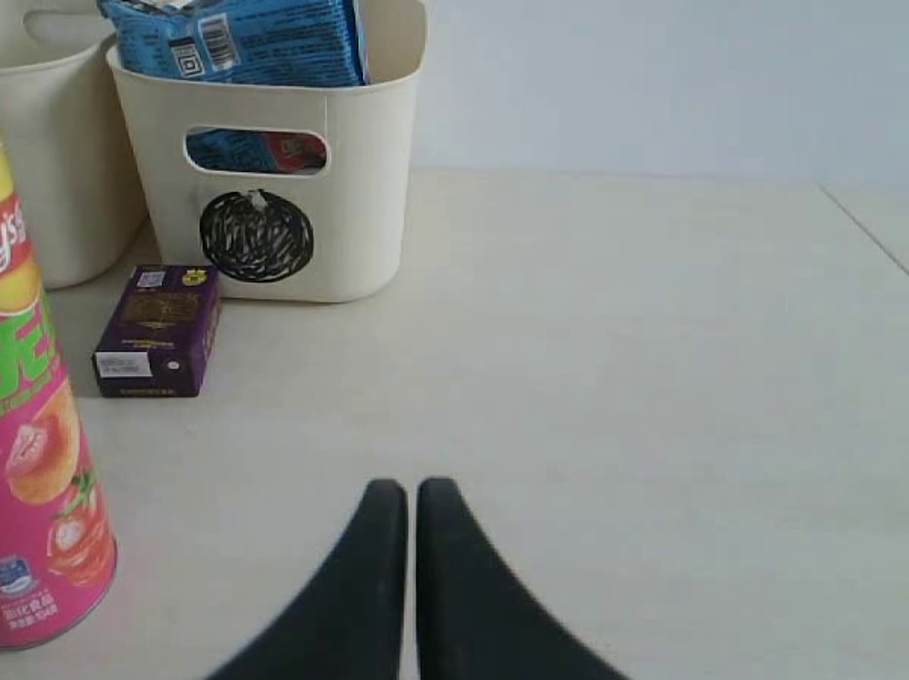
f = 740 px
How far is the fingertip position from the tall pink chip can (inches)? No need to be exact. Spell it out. seven inches
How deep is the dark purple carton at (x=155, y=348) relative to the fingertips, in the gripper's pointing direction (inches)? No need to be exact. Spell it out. ten inches
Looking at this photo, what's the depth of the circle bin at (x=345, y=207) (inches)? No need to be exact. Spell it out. seventeen inches
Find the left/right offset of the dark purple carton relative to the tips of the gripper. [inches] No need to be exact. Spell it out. left: five inches
